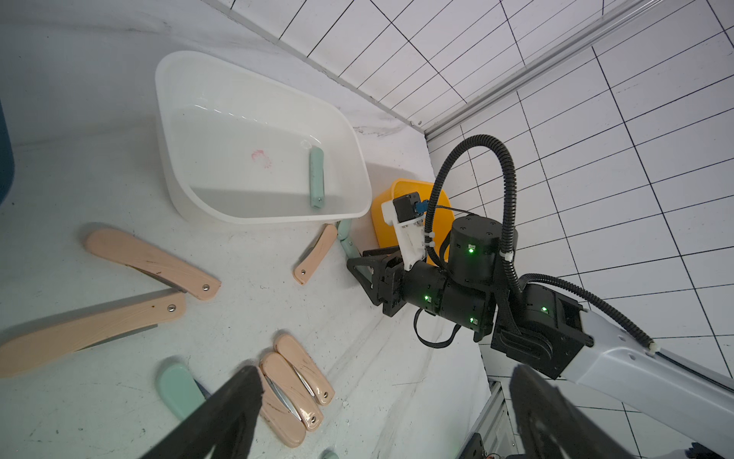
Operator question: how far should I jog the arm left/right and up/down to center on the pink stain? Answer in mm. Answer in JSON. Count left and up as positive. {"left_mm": 153, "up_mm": 14}
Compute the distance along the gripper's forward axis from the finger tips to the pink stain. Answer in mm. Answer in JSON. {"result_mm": 274}
